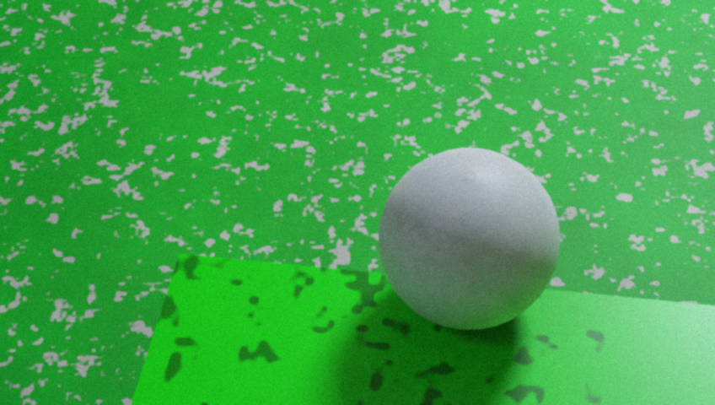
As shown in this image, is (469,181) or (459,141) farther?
(459,141)

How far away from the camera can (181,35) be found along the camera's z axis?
447mm

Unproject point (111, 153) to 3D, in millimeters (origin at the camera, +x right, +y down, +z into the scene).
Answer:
(-75, -15, 409)

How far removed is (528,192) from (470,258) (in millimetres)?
23

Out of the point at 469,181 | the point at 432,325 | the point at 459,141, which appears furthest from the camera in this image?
the point at 459,141

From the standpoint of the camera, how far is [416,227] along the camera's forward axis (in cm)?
33.2

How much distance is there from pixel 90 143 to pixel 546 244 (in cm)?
15.3

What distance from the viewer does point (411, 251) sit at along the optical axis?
1.092 feet

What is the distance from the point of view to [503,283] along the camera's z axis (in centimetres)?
33.0

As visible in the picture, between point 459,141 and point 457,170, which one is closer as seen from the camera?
point 457,170

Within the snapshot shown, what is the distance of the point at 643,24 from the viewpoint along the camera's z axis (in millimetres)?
444

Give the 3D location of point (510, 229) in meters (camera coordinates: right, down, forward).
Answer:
(0.037, 0.006, 0.328)

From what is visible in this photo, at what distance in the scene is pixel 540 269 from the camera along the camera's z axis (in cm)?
33.5

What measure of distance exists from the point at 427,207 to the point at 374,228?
0.183 feet

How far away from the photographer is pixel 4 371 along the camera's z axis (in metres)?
0.355

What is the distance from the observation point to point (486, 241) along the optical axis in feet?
1.071

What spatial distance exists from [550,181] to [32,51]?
176mm

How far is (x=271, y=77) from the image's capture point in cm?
43.1

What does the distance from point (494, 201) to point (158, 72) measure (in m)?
0.149

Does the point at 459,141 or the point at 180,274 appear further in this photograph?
the point at 459,141

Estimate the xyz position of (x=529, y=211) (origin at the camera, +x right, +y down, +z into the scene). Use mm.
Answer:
(42, 2, 332)

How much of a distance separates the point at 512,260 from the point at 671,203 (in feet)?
0.265

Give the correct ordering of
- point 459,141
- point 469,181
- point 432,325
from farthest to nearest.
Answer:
1. point 459,141
2. point 432,325
3. point 469,181
